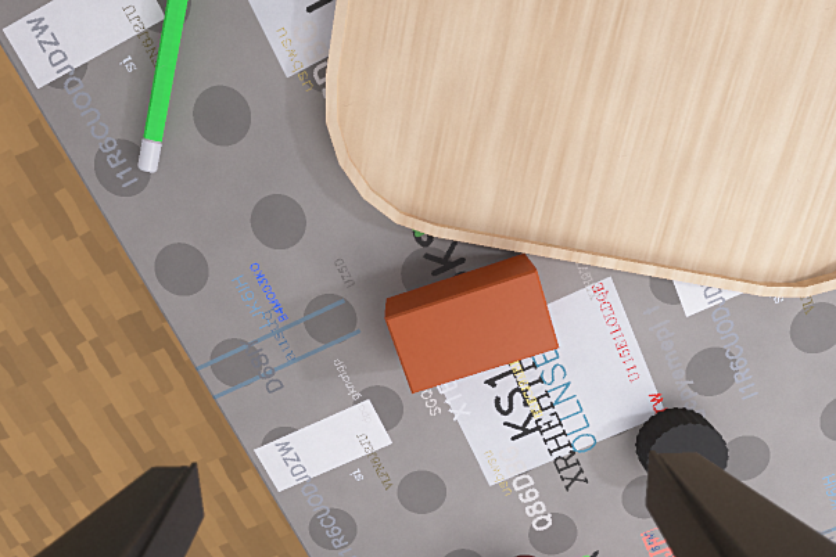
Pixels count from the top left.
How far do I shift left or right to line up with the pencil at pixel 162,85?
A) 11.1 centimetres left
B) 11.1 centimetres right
A

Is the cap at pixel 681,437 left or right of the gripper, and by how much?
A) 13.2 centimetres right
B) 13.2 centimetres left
A

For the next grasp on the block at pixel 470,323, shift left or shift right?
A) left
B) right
B

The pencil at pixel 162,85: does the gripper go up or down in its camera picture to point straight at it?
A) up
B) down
A

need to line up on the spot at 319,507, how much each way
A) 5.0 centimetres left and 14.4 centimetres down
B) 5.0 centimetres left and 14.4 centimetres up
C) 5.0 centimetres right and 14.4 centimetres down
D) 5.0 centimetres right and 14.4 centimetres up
A

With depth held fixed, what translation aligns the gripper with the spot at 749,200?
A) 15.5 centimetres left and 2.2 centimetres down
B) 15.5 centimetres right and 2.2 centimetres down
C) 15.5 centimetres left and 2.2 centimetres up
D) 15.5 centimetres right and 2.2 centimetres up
D

